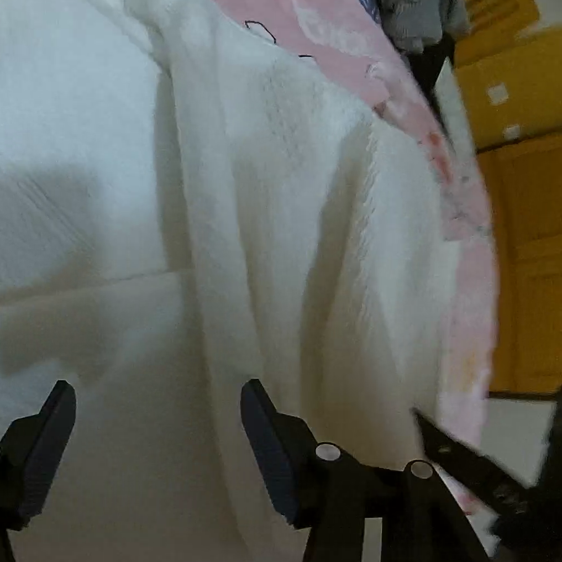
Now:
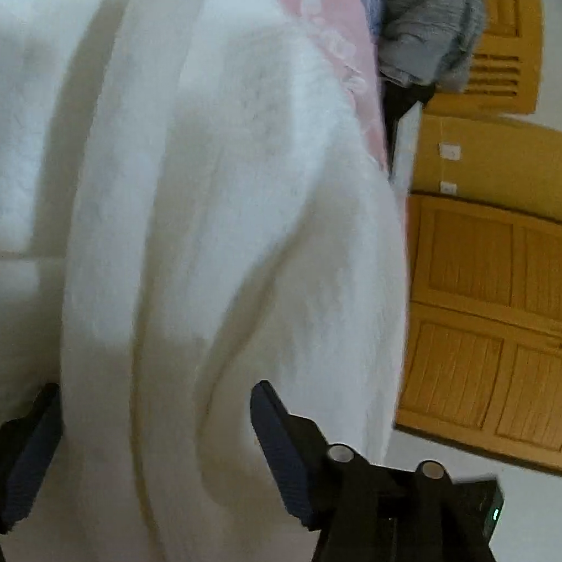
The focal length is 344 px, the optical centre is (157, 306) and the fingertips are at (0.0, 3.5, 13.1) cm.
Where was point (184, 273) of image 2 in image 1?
[266, 268]
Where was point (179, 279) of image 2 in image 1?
[263, 279]
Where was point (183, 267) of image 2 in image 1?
[265, 263]
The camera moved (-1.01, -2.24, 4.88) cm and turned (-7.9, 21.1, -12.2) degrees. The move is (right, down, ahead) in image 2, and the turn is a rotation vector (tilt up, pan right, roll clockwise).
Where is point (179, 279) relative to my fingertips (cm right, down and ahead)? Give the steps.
Same point in image 1: (263, 279)
Lens distortion: small
Without the rotation = (263, 279) rotated by (7.9, -21.1, 12.2) degrees = (143, 242)
Shift in y = 242 - 279 = -37 px
Pixels from centre = 242 - 306 = -64 px
Depth = (focal length × move down - pixels from centre × move ahead) / shift = (344 × (-2.24) - (-64) × 4.88) / (-37) = (-770.56 - (-312.32)) / (-37) = -458.24 / (-37) = 12.4 cm
Right of the camera = (x - centre x) × depth / focal length = (179 - 157) × 12.4 / 344 = 0.8 cm
Down from the camera = (y - centre y) × depth / focal length = (279 - 306) × 12.4 / 344 = -1.0 cm
Offset = (right, down, depth) - fingertips = (0.8, -1.0, 12.4) - (0.0, 3.5, 13.1) = (0.8, -4.5, -0.7) cm
Would the fingertips close on that exact spot? no
